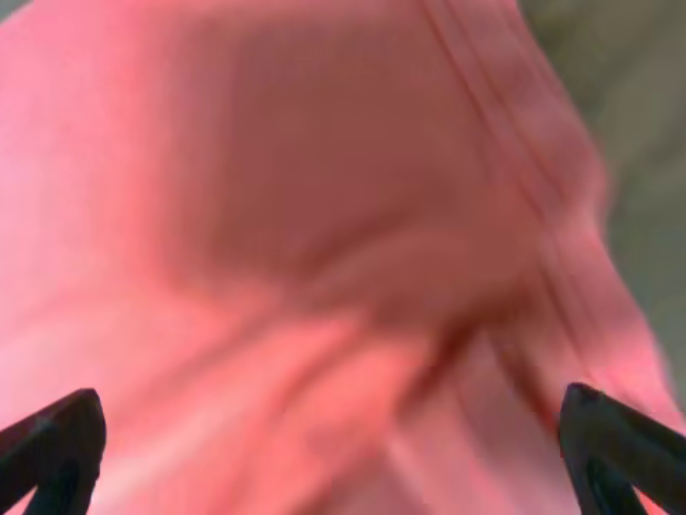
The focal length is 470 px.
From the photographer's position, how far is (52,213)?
15.5cm

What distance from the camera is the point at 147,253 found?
0.496 feet

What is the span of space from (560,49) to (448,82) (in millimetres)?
32

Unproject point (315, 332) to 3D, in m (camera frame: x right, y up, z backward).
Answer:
(-0.009, -0.023, -0.145)

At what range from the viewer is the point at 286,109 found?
0.470ft

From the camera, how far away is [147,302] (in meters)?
0.152

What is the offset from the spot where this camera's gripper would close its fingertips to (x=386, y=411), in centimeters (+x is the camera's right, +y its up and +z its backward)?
(1.7, -1.3, -4.8)

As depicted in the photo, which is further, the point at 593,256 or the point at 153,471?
the point at 153,471

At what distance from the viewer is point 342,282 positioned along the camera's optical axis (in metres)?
0.143

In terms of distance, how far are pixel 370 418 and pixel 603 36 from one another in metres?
0.129

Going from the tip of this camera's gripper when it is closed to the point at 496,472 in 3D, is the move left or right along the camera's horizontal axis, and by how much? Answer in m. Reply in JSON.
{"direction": "right", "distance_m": 0.049}

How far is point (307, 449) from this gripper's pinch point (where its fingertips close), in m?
0.059

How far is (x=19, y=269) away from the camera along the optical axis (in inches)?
6.21

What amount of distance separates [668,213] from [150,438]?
0.568ft

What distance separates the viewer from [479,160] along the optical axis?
136 millimetres

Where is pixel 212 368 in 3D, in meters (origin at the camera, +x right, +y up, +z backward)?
(-0.043, -0.036, -0.150)

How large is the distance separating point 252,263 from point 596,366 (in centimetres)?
10.6

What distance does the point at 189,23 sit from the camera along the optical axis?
0.479 ft

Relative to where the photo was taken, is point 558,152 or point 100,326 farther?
point 100,326

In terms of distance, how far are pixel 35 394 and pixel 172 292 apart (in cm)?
6.5

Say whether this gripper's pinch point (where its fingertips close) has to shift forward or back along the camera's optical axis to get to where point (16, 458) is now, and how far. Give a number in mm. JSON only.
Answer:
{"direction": "back", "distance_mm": 27}

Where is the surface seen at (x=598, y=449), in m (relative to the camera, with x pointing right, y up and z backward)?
(0.046, -0.034, -0.084)

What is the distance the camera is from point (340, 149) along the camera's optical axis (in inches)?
5.57

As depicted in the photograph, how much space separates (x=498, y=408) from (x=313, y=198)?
3.29 inches
